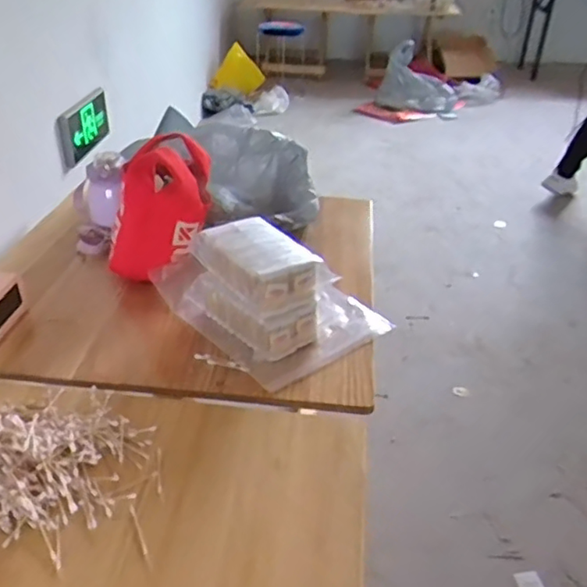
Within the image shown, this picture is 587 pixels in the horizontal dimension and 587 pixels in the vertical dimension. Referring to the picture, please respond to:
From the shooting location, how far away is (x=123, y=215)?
1.177 metres

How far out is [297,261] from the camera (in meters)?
1.017

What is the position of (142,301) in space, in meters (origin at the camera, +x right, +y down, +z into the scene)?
(-0.289, 0.016, 1.159)

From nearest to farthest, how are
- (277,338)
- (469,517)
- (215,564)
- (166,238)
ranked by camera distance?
1. (215,564)
2. (277,338)
3. (166,238)
4. (469,517)

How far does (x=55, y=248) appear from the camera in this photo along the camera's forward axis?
4.232ft

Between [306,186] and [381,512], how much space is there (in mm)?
774

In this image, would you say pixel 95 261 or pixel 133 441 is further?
pixel 95 261

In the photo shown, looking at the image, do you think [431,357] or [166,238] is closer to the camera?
[166,238]

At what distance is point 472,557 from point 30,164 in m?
1.520

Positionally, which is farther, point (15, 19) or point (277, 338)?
point (15, 19)

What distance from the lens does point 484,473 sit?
5.370ft

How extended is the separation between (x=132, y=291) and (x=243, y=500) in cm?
55.4

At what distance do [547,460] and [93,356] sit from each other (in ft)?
4.423

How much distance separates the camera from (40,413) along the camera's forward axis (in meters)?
0.871

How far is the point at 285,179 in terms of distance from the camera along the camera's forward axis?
144.5cm

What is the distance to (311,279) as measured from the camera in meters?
1.018

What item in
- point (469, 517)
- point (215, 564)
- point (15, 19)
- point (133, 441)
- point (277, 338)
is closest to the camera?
point (215, 564)

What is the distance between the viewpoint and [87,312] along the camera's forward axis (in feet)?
3.712

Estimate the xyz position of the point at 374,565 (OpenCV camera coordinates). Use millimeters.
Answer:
(162, 546, 1217)

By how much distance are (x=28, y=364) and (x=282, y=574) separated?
58.0 centimetres

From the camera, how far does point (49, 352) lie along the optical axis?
105.0 cm

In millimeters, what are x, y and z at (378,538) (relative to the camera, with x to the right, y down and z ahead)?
(181, 519, 1284)

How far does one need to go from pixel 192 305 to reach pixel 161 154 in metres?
0.280
